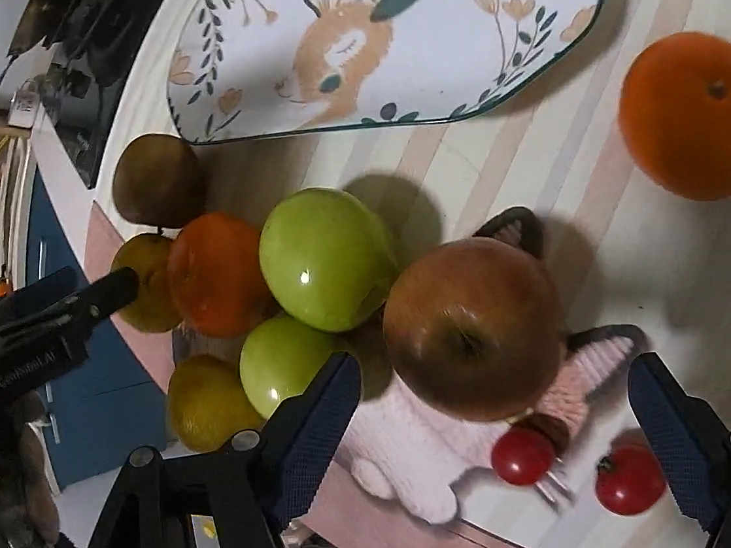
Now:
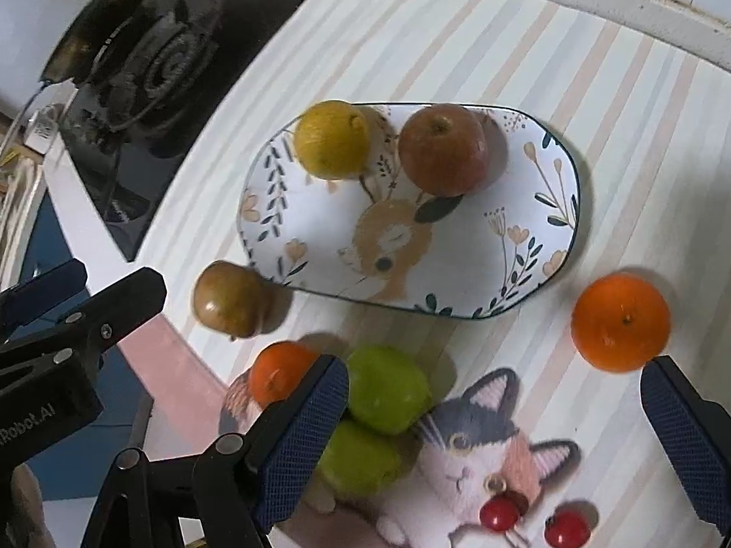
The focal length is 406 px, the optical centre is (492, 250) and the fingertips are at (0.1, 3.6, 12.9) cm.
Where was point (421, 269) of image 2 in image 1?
[379, 77]
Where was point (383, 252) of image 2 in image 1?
[330, 69]
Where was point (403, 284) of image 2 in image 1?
[355, 100]
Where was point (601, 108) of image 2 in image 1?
out of view
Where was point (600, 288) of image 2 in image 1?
[661, 51]
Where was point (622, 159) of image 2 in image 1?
out of view
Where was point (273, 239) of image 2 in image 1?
[206, 97]
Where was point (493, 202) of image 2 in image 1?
out of view
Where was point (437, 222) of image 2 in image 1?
[400, 15]
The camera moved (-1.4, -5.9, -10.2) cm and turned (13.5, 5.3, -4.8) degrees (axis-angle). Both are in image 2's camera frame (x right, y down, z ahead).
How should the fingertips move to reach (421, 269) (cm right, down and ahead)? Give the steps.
Match in image 1: (379, 77)
Lens distortion: too large to triangulate
Estimated depth ≈ 28.8 cm
Right of the camera = (x - centre x) · depth / focal length = (421 - 492) · 28.8 / 406 = -5.0 cm
Down from the camera = (y - centre y) · depth / focal length = (269 - 250) · 28.8 / 406 = 1.3 cm
Offset = (right, down, depth) - fingertips = (-5.0, 1.3, 28.8) - (0.1, 3.6, 12.9) = (-5.1, -2.3, 15.9) cm
Between the fingers? no
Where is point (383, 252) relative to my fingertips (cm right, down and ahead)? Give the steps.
Match in image 1: (330, 69)
Lens distortion: too large to triangulate
Estimated depth ≈ 29.6 cm
Right of the camera ≈ -8.2 cm
Down from the camera ≈ 0.1 cm
Offset = (right, down, depth) - fingertips = (-8.2, 0.1, 29.6) - (0.1, 3.6, 12.9) = (-8.3, -3.5, 16.7) cm
Between the fingers? no
